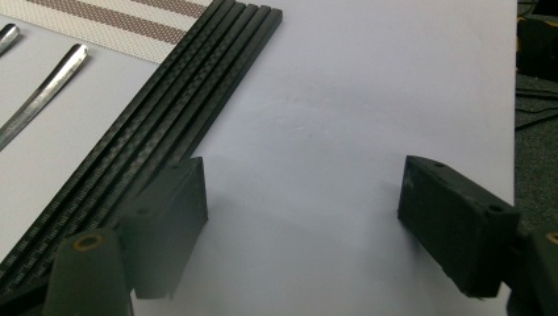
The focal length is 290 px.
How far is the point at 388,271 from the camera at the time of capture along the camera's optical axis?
0.10 meters

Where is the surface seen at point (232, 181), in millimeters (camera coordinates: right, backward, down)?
(-18, -111, 9)

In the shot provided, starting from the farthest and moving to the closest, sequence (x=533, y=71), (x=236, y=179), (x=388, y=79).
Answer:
(x=533, y=71) > (x=388, y=79) > (x=236, y=179)

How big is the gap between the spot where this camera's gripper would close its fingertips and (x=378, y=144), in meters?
0.04

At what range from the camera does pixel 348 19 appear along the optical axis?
15.5cm

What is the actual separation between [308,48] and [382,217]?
0.298 ft

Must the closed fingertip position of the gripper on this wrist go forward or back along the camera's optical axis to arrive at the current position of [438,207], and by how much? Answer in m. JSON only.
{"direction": "back", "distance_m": 0.040}

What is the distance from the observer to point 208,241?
10.0 centimetres

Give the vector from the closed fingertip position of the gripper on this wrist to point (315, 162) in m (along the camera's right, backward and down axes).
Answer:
(0.006, -0.002, -0.004)

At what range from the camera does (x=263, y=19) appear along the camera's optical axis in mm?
148

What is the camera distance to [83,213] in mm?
101

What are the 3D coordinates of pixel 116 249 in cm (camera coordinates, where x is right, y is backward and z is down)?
(-3.2, -5.6, 1.8)

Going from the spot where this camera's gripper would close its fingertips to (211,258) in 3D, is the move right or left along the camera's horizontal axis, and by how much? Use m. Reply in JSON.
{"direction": "left", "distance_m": 0.032}

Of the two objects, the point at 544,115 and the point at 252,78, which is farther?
the point at 544,115

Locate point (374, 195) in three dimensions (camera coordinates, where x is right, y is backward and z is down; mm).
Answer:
(36, -108, 14)

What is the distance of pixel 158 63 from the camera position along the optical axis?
140mm

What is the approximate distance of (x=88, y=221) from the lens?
101 mm

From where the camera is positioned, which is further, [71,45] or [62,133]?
[71,45]

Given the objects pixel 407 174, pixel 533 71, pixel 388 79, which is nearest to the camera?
pixel 407 174

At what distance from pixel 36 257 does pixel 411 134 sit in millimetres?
146

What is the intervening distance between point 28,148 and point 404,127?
0.521ft

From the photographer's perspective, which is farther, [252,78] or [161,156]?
[252,78]

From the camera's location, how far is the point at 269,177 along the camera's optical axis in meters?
0.11

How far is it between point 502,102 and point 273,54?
0.354 feet

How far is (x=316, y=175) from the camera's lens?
11.2 centimetres

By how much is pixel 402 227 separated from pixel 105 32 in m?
0.17

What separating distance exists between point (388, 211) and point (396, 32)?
100 millimetres
